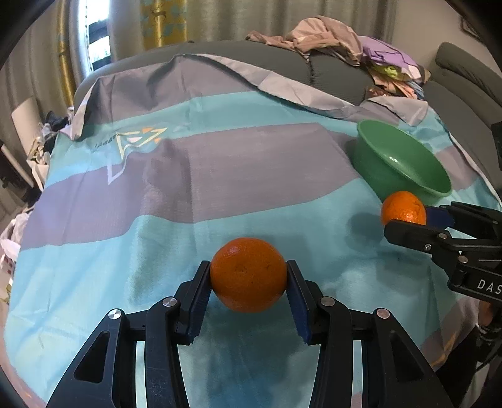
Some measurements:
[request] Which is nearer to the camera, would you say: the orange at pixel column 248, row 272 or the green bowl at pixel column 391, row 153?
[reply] The orange
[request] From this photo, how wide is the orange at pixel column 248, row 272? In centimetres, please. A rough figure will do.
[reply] Approximately 4 centimetres
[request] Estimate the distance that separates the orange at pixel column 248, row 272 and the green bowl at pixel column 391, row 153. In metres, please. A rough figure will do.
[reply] Approximately 0.41 metres
